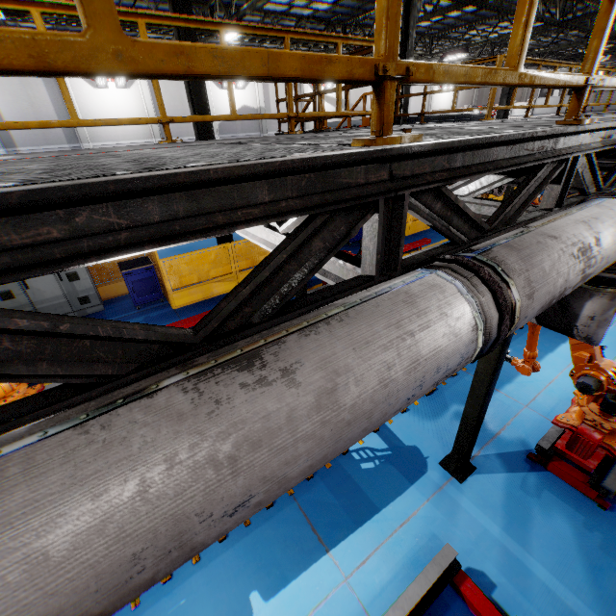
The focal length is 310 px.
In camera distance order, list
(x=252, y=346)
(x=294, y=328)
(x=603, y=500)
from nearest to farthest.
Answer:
(x=252, y=346), (x=294, y=328), (x=603, y=500)

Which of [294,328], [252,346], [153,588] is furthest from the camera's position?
[153,588]

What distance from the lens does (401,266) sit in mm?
1713

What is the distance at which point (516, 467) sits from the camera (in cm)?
435

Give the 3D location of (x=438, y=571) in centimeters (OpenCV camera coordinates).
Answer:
(131, 264, 309)

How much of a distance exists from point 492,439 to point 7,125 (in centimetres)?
742

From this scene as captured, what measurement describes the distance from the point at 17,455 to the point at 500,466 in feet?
17.6

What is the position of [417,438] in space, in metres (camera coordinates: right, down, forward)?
(1.71, 2.04, 4.82)

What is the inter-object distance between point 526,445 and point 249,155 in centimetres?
557

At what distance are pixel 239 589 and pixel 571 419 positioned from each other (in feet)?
16.0

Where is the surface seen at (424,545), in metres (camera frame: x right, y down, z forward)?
(1.37, 2.78, 3.61)

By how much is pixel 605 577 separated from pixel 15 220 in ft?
18.2

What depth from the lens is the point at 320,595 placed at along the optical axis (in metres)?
3.27

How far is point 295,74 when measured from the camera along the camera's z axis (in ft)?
3.38

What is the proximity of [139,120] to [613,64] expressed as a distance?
35.1 metres

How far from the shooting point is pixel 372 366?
966mm

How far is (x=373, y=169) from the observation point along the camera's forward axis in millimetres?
1340

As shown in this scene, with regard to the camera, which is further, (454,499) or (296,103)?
(296,103)

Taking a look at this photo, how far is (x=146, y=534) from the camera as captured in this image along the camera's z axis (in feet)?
2.12

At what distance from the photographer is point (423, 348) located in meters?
1.07

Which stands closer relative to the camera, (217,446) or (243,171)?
(217,446)

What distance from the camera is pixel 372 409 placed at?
38.1 inches

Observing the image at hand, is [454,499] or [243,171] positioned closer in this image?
[243,171]
